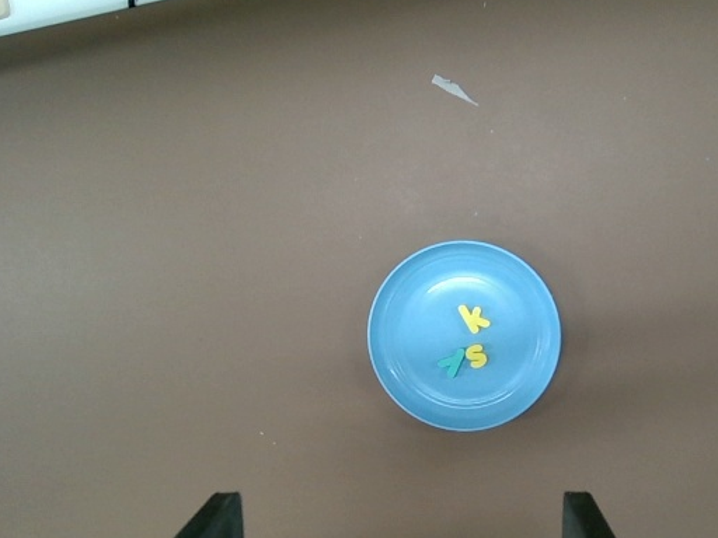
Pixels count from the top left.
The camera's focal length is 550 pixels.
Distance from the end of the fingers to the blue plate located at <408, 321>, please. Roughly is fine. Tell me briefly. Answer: Straight-line range from the fingertips to the blue plate located at <408, 321>: 0.41 metres.
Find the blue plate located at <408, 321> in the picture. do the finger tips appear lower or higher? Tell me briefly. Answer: In the picture, the finger tips appear lower than the blue plate located at <408, 321>.
